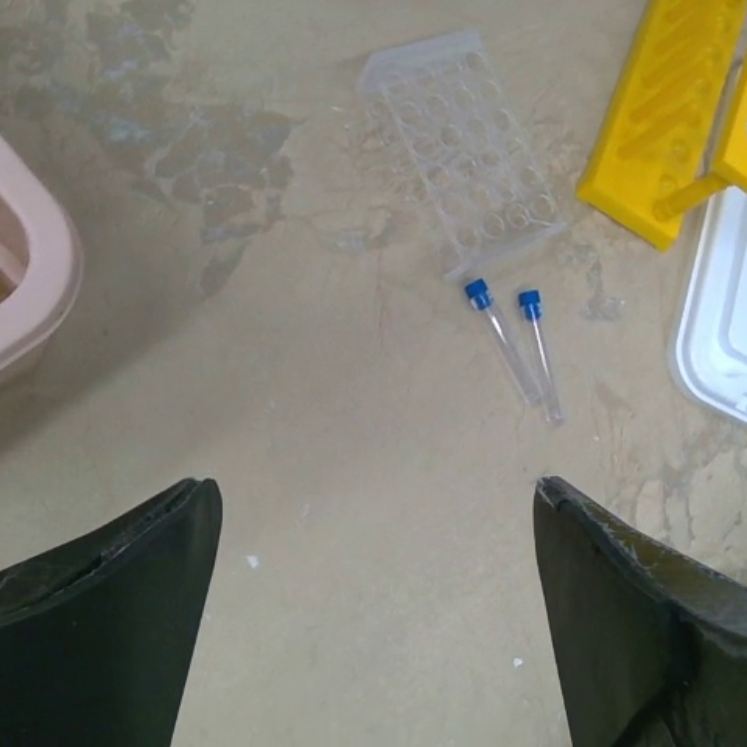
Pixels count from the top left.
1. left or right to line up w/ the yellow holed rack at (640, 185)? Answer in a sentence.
To line up with the yellow holed rack at (640, 185), the gripper must shift right.
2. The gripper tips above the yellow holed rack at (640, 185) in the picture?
No.
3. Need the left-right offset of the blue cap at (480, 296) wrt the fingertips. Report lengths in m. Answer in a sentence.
The left-right offset of the blue cap at (480, 296) with respect to the end effector is 0.050 m to the right.
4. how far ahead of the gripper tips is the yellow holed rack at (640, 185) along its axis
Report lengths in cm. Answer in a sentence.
Along the gripper's pointing direction, the yellow holed rack at (640, 185) lies ahead of the fingertips by 32.0 cm.
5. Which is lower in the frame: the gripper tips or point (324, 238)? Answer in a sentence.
In the frame, the gripper tips appear lower than point (324, 238).
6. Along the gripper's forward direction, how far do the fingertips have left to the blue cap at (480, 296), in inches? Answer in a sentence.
Depth-wise, along the approach, the blue cap at (480, 296) lies in front of the fingers by 8.9 in.
